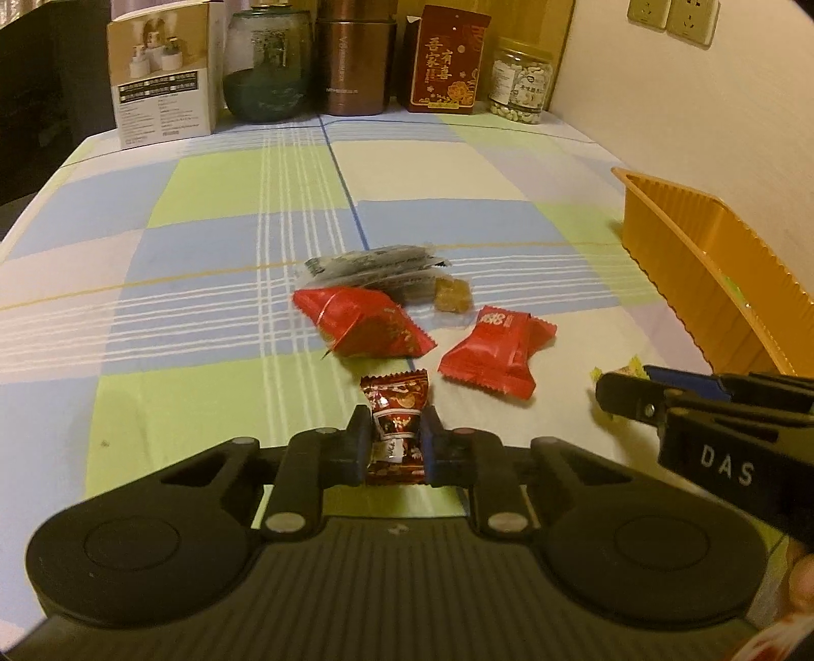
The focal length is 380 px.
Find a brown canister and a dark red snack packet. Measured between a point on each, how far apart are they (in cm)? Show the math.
Brown canister: pixel (354, 35), depth ≈ 38.8 cm
Dark red snack packet: pixel (357, 322), depth ≈ 17.1 cm
Gap across the image ≈ 37.3 cm
Depth gap = 38.8 − 17.1 = 21.7 cm
Total distance = √(gap across the image² + depth gap²) = √(37.3² + 21.7²) = 43.2 cm
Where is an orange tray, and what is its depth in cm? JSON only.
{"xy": [719, 256], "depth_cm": 32.0}
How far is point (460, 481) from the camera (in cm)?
9.7
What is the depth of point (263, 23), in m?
0.34
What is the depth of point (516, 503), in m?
0.07
